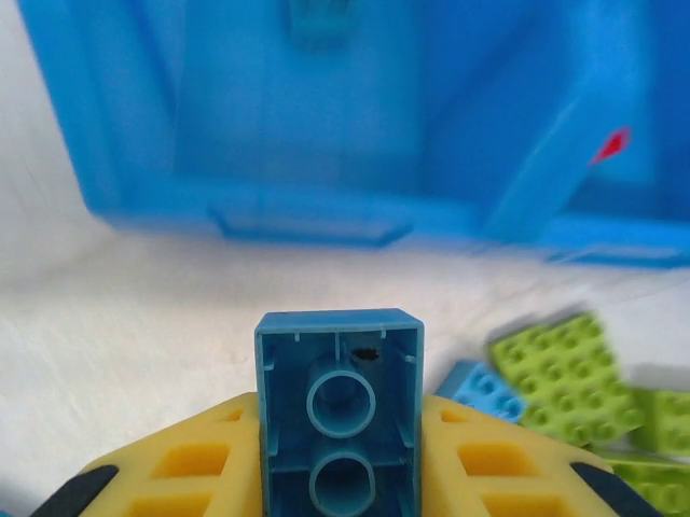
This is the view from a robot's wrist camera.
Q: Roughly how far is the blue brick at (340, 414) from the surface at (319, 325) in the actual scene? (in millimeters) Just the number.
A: 20
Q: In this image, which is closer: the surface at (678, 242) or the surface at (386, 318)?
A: surface at (386, 318)
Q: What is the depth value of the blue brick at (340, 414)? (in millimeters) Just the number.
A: 84
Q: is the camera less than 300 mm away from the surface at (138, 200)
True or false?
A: True
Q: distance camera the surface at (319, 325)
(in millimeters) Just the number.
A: 78
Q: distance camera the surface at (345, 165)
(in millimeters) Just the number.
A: 213
